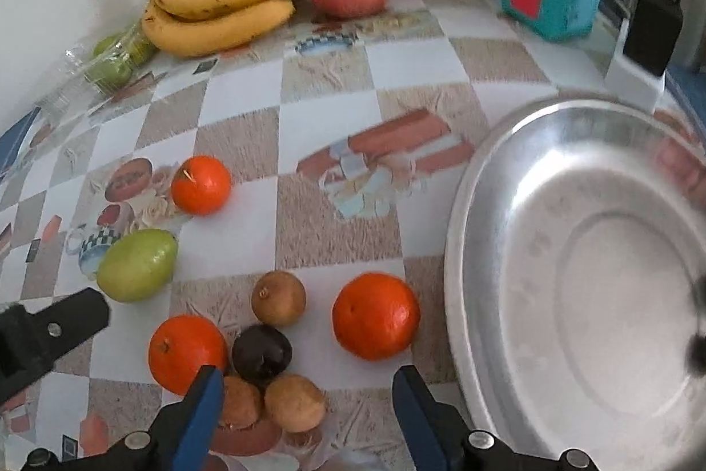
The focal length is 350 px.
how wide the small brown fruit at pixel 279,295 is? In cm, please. 2.5
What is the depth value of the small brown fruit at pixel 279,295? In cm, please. 15.4
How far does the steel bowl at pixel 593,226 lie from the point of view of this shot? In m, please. 0.141
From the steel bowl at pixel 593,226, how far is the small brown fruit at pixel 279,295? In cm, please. 17.2
